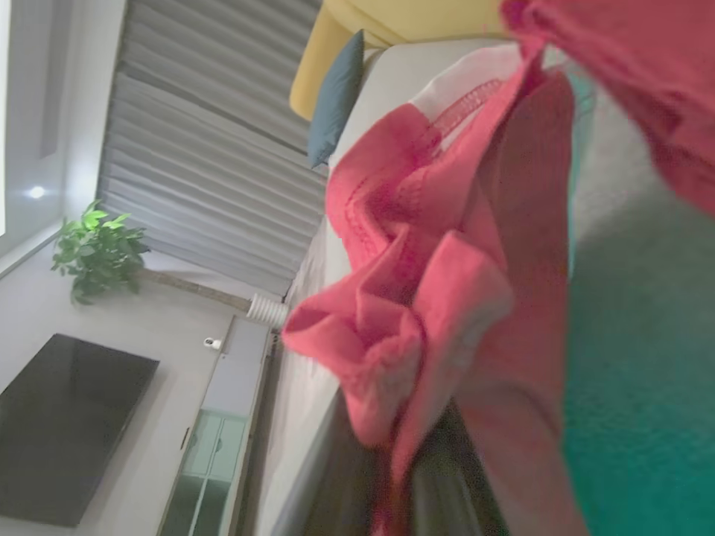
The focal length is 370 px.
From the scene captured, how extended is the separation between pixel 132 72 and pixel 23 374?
2565 millimetres

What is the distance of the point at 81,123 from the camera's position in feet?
11.449

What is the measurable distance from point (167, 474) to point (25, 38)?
3061 millimetres

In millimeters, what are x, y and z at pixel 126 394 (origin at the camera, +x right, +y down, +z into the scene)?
(-1585, 875, 2568)

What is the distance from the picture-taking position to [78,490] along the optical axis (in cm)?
200.2

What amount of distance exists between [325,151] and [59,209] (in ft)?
11.528

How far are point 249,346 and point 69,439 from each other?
4.123 ft

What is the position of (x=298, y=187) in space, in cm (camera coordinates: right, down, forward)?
(-59.2, -81.3, 387.1)

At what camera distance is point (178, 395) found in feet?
9.245

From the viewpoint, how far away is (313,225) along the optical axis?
407.0 cm

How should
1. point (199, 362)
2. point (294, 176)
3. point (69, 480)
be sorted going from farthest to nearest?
point (294, 176)
point (199, 362)
point (69, 480)

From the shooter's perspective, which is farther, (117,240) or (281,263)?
(281,263)

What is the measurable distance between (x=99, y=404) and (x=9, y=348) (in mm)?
779

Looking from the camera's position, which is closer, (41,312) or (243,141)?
(41,312)

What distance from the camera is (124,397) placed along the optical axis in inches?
100.09

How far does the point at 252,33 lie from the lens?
10.723 ft

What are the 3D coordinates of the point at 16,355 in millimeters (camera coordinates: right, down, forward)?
(-2314, 594, 2563)

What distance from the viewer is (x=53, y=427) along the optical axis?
2210mm

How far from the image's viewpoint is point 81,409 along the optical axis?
7.773ft

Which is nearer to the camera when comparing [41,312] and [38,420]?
[38,420]

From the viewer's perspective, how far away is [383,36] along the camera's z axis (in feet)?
4.879

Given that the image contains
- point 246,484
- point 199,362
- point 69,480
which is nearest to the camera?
point 69,480

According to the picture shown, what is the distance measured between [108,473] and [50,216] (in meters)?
2.702
